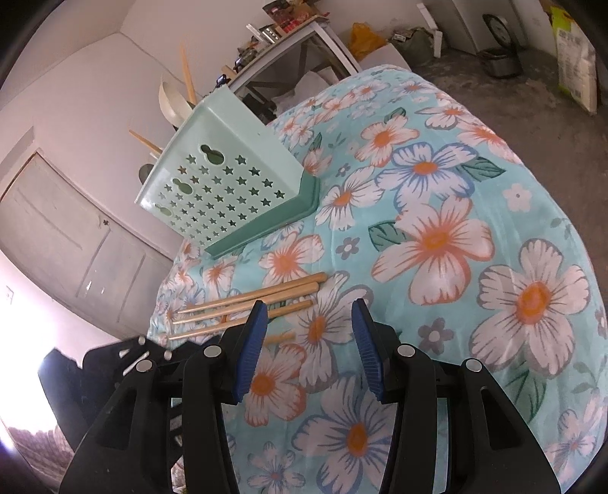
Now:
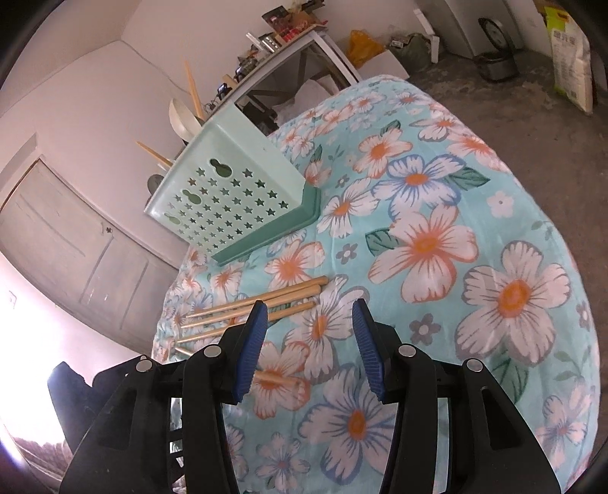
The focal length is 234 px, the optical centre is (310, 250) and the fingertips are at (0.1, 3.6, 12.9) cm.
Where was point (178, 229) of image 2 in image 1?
[170, 220]
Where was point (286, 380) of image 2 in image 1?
[279, 386]
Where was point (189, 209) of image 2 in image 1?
[180, 199]
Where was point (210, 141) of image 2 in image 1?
[201, 126]
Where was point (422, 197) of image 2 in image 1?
[431, 187]
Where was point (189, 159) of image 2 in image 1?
[178, 145]
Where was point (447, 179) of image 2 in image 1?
[458, 169]
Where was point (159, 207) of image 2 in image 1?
[149, 197]
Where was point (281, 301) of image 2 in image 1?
[276, 298]
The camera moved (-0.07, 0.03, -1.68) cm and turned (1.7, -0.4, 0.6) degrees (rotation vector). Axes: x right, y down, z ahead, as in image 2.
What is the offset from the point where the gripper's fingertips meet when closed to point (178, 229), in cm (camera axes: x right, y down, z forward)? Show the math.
Same point in image 1: (170, 220)
Lens distortion: too large to triangulate
Depth by eye ≈ 27.7 cm
Right of the camera ≈ -17.6 cm
Down from the camera ≈ -2.8 cm
From the fingertips = (right, down, depth) - fingertips = (-17.6, -2.8, 27.7) - (0.1, 3.6, 12.9) = (-17.7, -6.4, 14.8) cm
Between the fingers? no
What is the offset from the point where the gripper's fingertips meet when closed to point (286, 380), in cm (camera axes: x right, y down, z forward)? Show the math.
Same point in image 1: (279, 386)
Lens distortion: too large to triangulate
Depth by eye ≈ 14.4 cm
Right of the camera ≈ -1.7 cm
Down from the camera ≈ 9.1 cm
From the fingertips = (right, down, depth) - fingertips = (-1.7, 9.1, 14.4) - (0.1, 3.6, 12.9) = (-1.8, 5.5, 1.5) cm
Between the fingers? no
